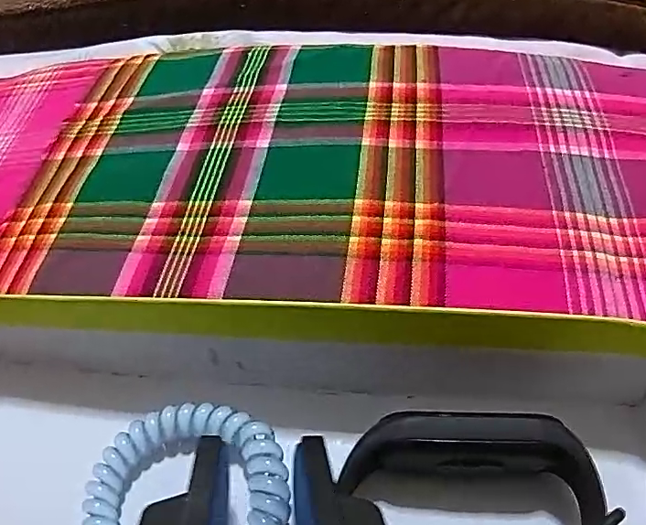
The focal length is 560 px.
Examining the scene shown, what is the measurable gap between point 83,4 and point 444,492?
44.6 cm

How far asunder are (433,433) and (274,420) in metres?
0.042

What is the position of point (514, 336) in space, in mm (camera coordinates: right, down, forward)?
(44, 16, 122)

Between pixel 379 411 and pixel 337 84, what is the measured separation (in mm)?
156

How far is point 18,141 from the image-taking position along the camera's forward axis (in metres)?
0.251

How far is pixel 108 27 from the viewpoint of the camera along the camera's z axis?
40.0 centimetres

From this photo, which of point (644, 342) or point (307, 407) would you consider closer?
point (644, 342)

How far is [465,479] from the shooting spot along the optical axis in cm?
12.6

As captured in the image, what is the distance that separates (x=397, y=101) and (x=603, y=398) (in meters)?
0.148

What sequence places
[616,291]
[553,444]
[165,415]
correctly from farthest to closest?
1. [616,291]
2. [165,415]
3. [553,444]

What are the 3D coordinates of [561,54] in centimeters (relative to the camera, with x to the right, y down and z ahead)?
(15.5, -13.5, 32.2)

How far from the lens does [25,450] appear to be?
0.460ft

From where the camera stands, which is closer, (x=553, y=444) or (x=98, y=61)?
(x=553, y=444)

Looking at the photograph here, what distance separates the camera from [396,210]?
189 mm

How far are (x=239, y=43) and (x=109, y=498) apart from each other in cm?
32.4

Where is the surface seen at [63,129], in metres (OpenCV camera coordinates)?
(-0.124, -0.067, 0.249)

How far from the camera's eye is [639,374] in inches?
4.72

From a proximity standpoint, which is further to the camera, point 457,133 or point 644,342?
point 457,133

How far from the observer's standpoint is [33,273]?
0.190m

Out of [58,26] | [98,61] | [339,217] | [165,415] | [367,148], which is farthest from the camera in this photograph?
[58,26]

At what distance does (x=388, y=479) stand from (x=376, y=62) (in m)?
0.189

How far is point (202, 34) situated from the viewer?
1.275ft

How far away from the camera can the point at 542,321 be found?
11.9cm
